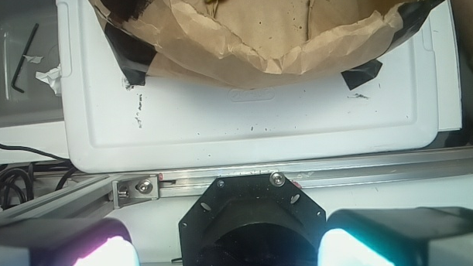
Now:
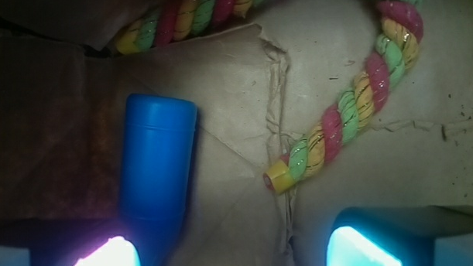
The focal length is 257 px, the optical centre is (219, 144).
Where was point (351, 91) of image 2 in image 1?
out of view
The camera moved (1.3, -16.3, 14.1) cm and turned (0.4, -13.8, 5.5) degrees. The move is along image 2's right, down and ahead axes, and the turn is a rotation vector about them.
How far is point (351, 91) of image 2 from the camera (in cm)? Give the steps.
Match in image 1: out of view, so can't triangulate
Depth by eye ≈ 10.7 cm
